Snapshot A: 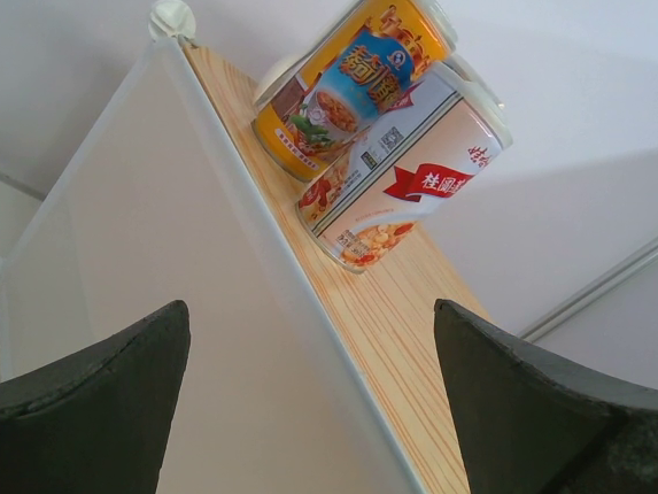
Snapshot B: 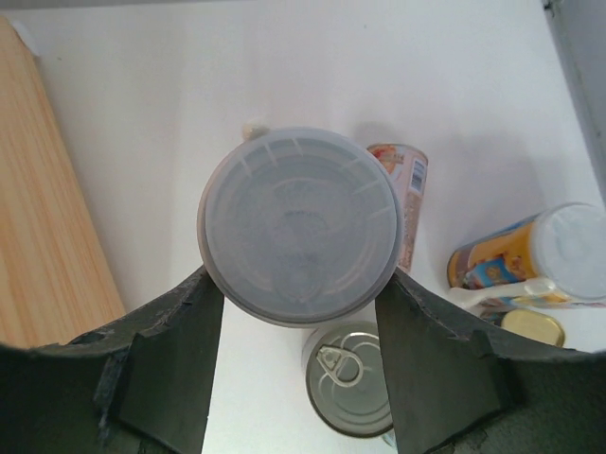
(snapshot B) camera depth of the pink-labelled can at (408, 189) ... 32.8 cm.
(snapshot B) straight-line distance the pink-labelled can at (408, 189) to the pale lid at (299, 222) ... 23.2 cm.
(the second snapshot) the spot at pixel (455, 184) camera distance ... 39.9 cm.
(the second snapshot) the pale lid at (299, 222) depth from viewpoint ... 11.8 cm.
